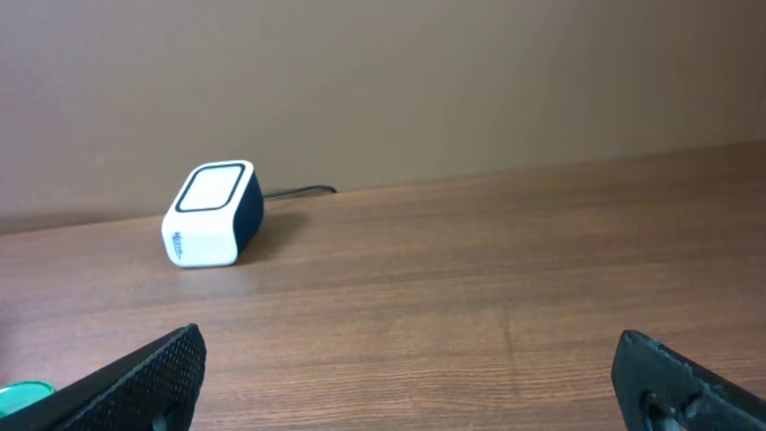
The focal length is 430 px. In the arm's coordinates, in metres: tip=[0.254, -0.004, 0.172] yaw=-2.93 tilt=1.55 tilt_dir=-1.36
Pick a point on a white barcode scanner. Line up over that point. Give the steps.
White barcode scanner: pixel (216, 214)
Where the gripper would land: below the image
Error right in the image ≈ -0.239 m
Error up in the image ≈ 0.350 m
Image right, in the arm's axes = (cos(yaw), sin(yaw)) = (cos(-2.93), sin(-2.93)) = (-0.978, -0.210)
Image up, in the arm's axes = (-sin(yaw), cos(yaw)) = (0.210, -0.978)
Move = error right * image right + error up * image up = -0.239 * (-0.978, -0.210) + 0.350 * (0.210, -0.978) = (0.307, -0.292) m
Target = tip + move = (0.254, -0.004) + (0.307, -0.292) = (0.561, -0.296) m
Distance to move = sqrt(0.307^2 + (-0.292)^2) = 0.424 m
Lined up to begin with (within 0.02 m)? 0.424 >= 0.02, so no
